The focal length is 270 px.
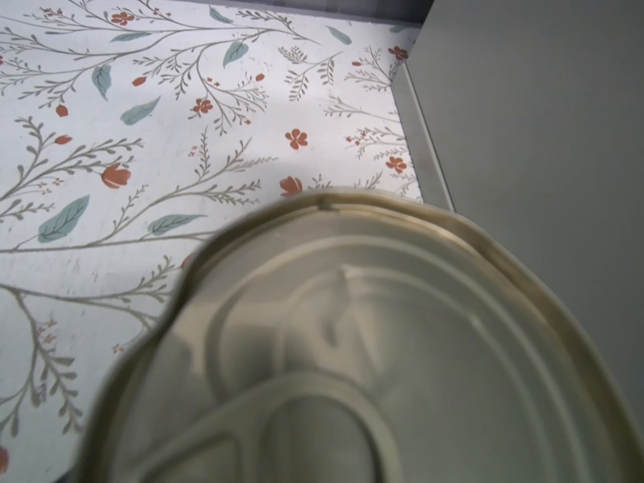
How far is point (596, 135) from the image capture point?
104mm

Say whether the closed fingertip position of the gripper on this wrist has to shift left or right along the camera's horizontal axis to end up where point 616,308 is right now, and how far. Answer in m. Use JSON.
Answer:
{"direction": "right", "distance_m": 0.107}

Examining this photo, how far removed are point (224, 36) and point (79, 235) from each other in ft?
0.61

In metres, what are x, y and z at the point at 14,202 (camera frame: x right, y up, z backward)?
(-0.168, 0.020, -0.134)

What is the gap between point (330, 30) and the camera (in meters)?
0.25

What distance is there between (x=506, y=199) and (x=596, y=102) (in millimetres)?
44

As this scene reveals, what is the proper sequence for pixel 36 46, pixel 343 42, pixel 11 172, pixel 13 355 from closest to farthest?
pixel 13 355, pixel 11 172, pixel 36 46, pixel 343 42

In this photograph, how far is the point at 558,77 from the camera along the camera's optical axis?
0.12m

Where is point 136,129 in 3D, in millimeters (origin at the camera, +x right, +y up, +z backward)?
(-122, 69, -168)

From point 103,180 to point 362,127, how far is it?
0.583 ft

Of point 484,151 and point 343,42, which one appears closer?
point 484,151

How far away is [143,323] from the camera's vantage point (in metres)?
0.13

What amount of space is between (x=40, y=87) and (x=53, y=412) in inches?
7.48

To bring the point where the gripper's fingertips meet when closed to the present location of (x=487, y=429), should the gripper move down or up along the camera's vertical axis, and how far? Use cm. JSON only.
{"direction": "down", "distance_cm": 3.6}

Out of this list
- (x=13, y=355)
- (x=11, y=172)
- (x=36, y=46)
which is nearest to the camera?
(x=13, y=355)

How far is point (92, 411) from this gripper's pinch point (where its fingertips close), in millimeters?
92

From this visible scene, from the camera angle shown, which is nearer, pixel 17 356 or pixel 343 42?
pixel 17 356

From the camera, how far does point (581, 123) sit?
0.11 m

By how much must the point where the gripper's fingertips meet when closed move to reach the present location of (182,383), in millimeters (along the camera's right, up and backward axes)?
(-55, -9, -25)

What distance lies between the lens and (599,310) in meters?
0.10

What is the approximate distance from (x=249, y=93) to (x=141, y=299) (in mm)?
154

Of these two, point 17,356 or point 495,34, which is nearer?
point 17,356

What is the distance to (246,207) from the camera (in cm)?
16.3

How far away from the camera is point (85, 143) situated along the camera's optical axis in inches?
6.16

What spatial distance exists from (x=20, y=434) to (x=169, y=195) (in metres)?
0.12

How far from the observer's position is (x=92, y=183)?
5.82 inches

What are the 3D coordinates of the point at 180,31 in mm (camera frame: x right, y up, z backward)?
(-117, 161, -213)
